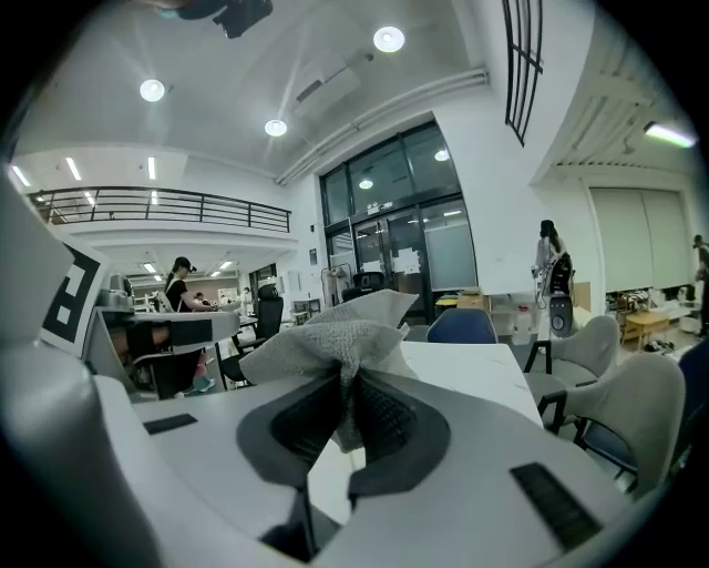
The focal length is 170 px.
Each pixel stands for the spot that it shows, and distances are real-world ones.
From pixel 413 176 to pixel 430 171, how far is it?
37.4 centimetres

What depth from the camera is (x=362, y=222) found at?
12.769 ft

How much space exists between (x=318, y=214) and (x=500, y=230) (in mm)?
4219

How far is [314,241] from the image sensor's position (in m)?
4.496

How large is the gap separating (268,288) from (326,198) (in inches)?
157.97

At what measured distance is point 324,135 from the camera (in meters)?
3.563

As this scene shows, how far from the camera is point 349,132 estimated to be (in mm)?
3158

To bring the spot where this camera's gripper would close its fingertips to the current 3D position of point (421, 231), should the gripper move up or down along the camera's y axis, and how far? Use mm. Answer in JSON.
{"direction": "up", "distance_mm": 1189}

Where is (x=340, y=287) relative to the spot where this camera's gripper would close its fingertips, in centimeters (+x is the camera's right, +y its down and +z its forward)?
(-23.2, -4.6, 381.9)

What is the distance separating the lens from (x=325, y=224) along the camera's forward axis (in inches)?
180.88

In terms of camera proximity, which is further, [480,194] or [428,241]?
[428,241]

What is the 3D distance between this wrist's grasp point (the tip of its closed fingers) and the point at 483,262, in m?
3.187

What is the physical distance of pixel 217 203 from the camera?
3240 millimetres

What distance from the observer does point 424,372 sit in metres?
0.473

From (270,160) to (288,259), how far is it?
3.171m

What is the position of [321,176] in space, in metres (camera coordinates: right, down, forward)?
(-0.884, -3.386, 4.522)

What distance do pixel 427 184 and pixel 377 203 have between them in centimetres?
120.5

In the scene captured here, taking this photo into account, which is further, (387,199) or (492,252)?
(387,199)

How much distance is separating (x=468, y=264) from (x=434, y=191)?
61.69 inches

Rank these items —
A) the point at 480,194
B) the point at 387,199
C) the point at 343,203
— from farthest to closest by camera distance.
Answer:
the point at 343,203 > the point at 387,199 > the point at 480,194

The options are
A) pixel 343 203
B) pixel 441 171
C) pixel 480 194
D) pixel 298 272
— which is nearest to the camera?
pixel 480 194

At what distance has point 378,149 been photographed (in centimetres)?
347.7

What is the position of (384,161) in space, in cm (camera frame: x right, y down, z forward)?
(83.0, -306.2, 344.2)

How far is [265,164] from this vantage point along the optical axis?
4089 mm

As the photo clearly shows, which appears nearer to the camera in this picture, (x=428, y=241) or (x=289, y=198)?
(x=428, y=241)

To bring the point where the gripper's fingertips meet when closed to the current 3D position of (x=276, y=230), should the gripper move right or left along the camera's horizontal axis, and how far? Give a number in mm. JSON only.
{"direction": "left", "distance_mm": 2210}

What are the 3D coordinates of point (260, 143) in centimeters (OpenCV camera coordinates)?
(-243.5, -390.5, 335.7)
